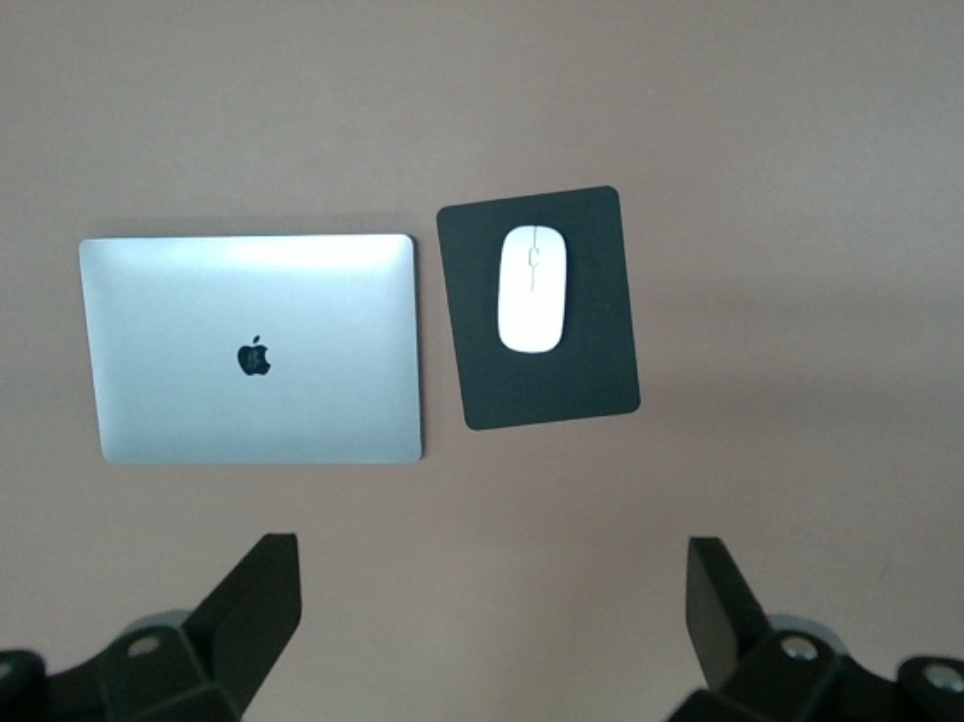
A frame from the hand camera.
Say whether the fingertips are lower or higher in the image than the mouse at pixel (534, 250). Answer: lower
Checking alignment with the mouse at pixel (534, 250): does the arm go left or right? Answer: right
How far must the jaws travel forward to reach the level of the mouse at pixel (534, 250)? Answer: about 42.1 cm
